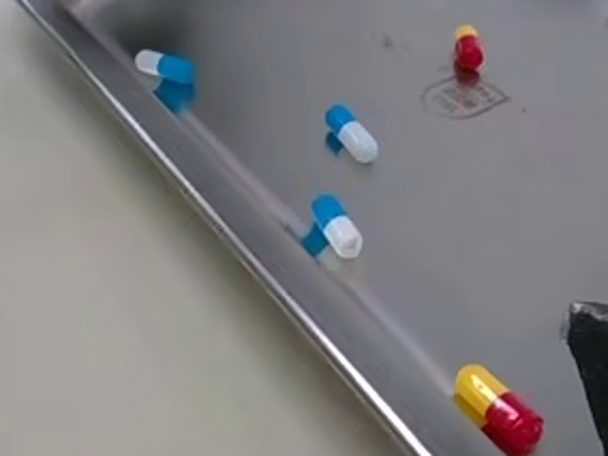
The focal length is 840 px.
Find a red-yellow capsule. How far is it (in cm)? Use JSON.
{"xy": [497, 405], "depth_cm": 16.1}
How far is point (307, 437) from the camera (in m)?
0.171
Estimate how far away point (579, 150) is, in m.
0.229
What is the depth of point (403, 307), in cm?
19.1
